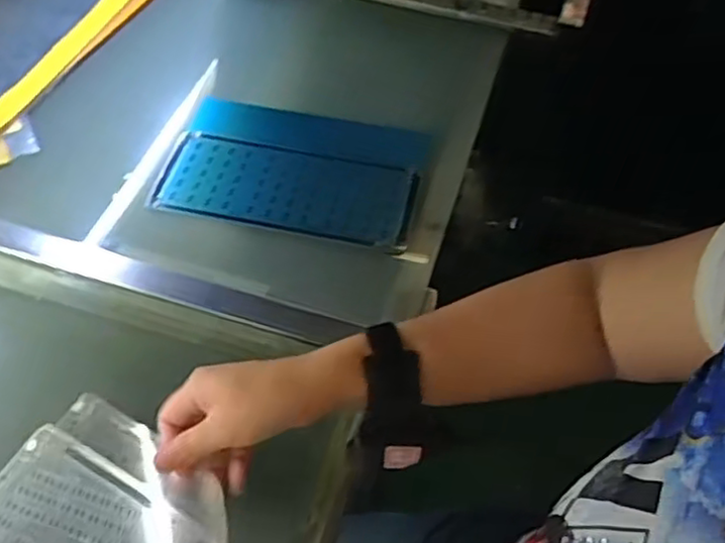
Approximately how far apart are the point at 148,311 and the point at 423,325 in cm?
27.3

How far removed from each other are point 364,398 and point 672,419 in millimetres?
211

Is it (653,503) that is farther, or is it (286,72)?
(286,72)

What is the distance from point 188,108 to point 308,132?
0.56m

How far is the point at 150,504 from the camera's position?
49.0 cm

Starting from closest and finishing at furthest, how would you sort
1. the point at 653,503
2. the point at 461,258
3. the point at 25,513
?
the point at 653,503, the point at 25,513, the point at 461,258

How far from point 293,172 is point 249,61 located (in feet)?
1.67

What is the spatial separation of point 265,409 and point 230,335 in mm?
171

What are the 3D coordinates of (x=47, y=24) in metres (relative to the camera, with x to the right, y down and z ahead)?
(-0.501, -0.393, 1.100)

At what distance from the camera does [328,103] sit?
128.7cm

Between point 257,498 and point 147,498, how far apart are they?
0.515ft

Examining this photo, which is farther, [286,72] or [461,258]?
[286,72]

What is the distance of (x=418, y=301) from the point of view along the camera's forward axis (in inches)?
26.47

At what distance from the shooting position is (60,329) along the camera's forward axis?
588 millimetres

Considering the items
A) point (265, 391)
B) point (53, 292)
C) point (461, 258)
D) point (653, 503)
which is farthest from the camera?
point (461, 258)

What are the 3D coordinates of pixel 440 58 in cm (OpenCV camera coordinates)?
(13.4, -36.4, 117.8)

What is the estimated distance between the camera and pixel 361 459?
1.543ft

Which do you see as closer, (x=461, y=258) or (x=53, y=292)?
(x=53, y=292)

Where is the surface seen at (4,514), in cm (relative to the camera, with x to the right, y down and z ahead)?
(-26.1, 17.7, 50.3)

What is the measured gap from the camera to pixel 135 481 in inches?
19.88

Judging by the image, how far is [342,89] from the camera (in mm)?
1253

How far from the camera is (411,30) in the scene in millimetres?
1094

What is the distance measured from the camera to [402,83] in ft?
4.08
